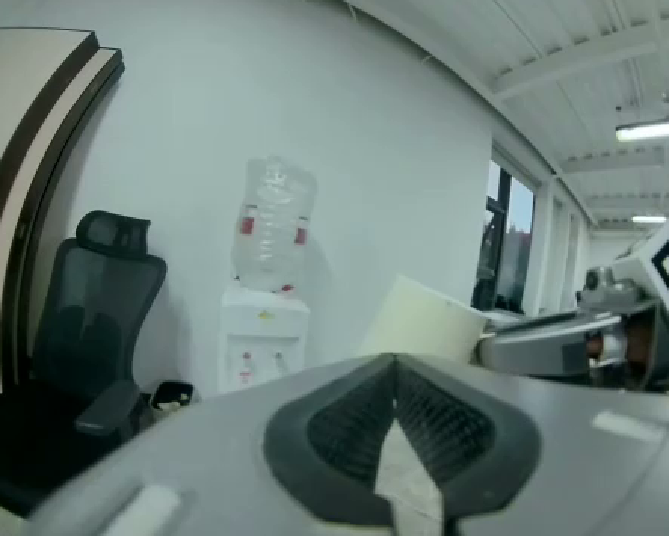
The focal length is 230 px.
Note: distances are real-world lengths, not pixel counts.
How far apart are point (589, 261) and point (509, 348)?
6.291 metres

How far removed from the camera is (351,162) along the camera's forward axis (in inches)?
48.87

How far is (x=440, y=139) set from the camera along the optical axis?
1.436 meters

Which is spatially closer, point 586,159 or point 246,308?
point 246,308

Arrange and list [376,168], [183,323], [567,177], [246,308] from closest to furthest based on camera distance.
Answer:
[246,308] < [183,323] < [376,168] < [567,177]

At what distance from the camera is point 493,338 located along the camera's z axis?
0.137 m

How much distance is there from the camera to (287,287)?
0.842 meters

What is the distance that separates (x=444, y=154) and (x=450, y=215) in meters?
0.481

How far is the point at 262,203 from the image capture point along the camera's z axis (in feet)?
2.458

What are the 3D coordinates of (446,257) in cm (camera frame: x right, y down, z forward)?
(84.2, -7.1, 158.6)

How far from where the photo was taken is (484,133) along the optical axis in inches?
63.64

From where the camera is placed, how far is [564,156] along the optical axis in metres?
1.847

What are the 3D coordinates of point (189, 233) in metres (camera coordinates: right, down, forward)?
(-0.694, -0.150, 1.025)

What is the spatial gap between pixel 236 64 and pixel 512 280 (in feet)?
11.674

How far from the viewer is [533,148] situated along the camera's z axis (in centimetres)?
190.9

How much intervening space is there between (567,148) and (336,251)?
3213mm

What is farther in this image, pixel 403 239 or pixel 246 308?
pixel 403 239
